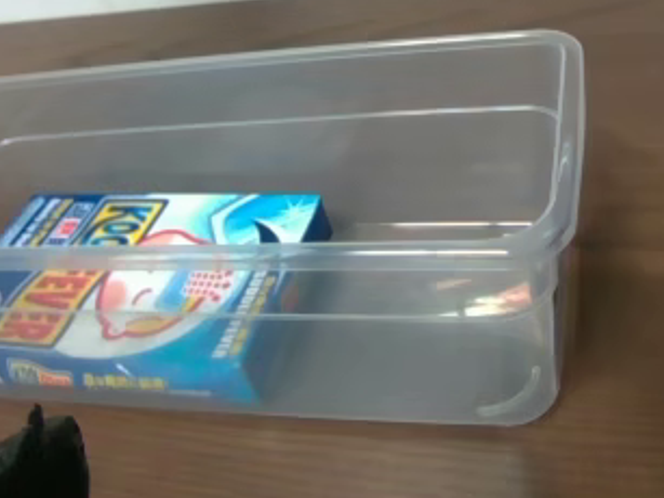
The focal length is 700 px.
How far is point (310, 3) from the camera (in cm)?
61.3
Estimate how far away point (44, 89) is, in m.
0.343
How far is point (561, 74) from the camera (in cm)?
26.2
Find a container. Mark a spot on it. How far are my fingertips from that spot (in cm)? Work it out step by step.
Where the fingertips would meet: pixel (429, 480), depth ≈ 9.5 cm
Container: pixel (425, 128), depth ≈ 31.7 cm
Forward = object depth - fingertip depth = 31.7 - 9.5 = 22.2 cm
Right of the fingertips ≈ -0.2 cm
Down from the fingertips ≈ -7.7 cm
Total distance = √(forward² + right² + down²) = √(22.2² + (-0.2)² + (-7.7)²) = 23.5 cm
